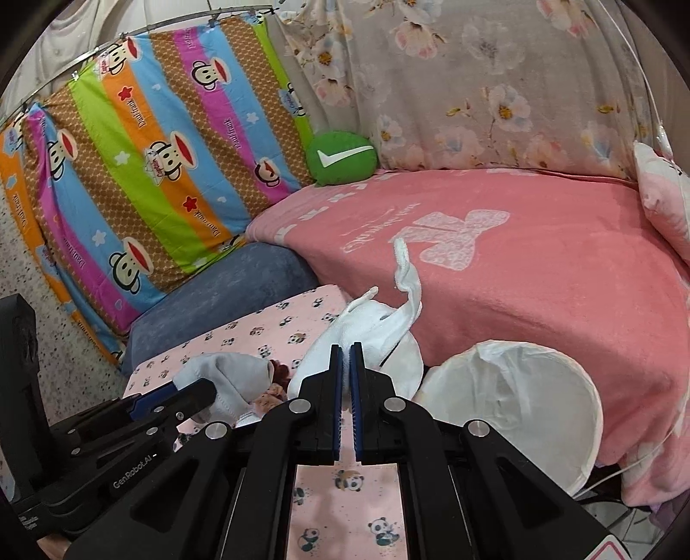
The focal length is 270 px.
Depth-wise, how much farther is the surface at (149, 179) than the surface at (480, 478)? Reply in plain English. Approximately 700 millimeters.
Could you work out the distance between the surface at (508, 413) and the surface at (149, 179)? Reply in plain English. Just about 1274 millimeters.
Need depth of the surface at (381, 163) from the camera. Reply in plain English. Estimated at 1225 millimeters.
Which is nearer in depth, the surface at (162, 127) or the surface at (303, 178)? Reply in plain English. That's the surface at (162, 127).
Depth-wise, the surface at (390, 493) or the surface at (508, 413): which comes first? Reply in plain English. The nearer one is the surface at (390, 493).
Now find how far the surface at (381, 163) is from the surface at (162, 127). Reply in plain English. That's roughly 1026 millimeters.
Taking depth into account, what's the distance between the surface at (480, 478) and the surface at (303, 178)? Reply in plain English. Around 1385 millimeters.
